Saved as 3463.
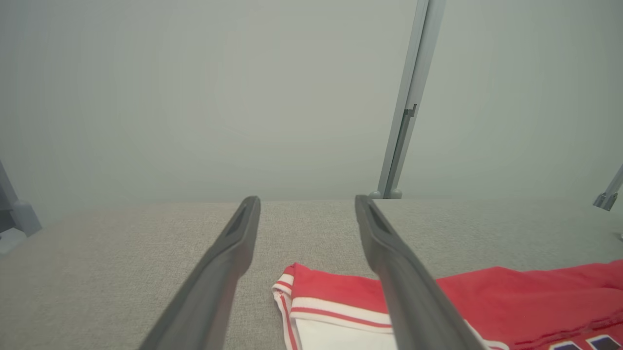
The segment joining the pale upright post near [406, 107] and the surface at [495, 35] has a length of 30.3 centimetres.
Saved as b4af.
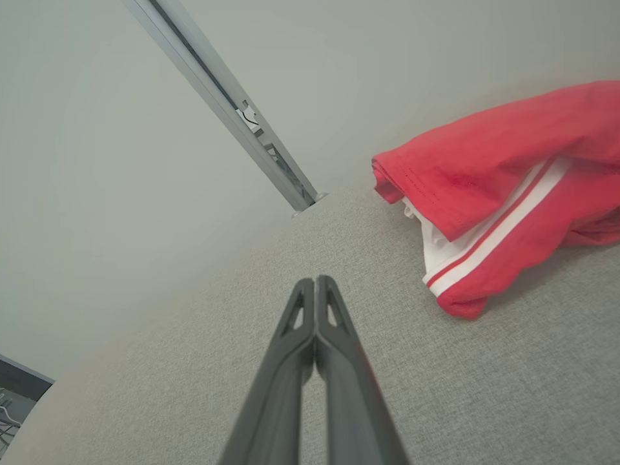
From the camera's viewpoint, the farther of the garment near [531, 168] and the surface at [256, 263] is the surface at [256, 263].
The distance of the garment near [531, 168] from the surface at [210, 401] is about 31.8 centimetres.
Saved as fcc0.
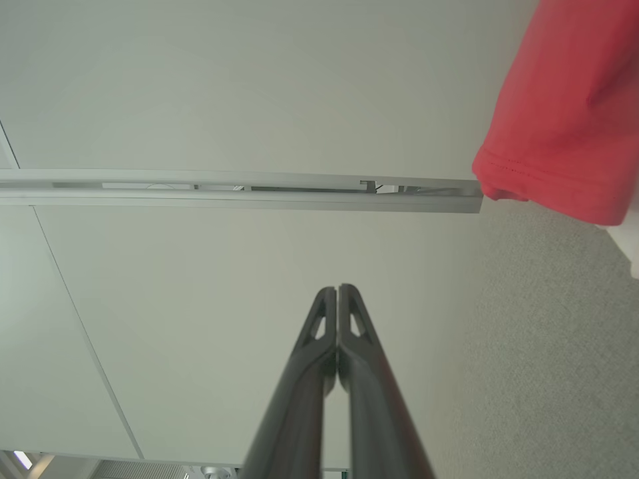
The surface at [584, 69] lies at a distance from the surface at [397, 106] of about 55.3 centimetres.
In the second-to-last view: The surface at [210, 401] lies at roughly 28.9 centimetres from the camera.
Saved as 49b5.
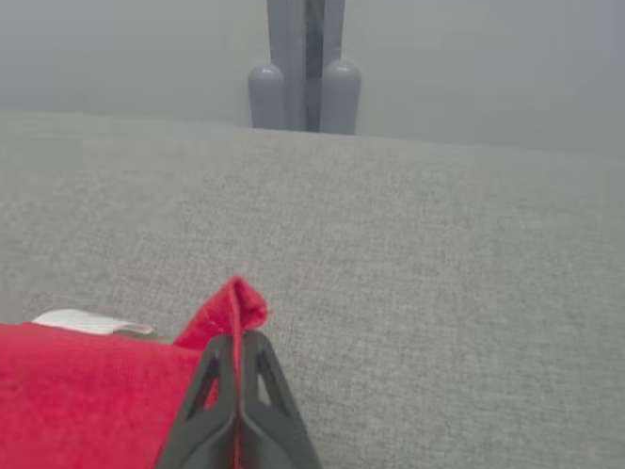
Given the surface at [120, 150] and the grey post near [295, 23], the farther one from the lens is the grey post near [295, 23].
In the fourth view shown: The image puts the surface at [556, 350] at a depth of 14.4 centimetres.
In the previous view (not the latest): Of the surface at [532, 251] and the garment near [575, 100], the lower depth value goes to the garment near [575, 100].
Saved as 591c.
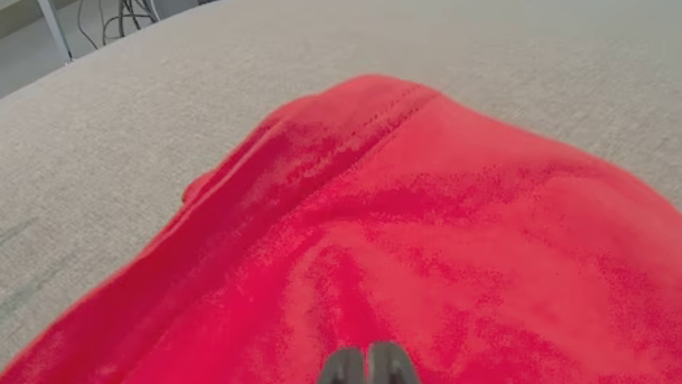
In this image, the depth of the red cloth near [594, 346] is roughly 11.4 centimetres.
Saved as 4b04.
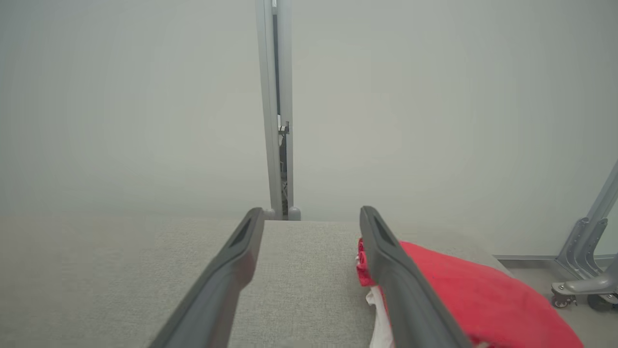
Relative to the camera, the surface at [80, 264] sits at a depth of 33.8 centimetres.
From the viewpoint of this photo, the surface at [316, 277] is 29.8 centimetres away.
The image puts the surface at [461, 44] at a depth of 57.1 centimetres.
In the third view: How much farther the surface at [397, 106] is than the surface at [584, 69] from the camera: 51.8 centimetres.
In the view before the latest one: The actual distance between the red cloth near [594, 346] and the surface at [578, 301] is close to 1.1 centimetres.
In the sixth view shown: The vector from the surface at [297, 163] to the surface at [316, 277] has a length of 44.3 centimetres.
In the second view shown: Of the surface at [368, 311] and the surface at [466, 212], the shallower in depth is the surface at [466, 212].
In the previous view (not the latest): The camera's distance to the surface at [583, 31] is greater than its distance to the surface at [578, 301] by 18.3 centimetres.
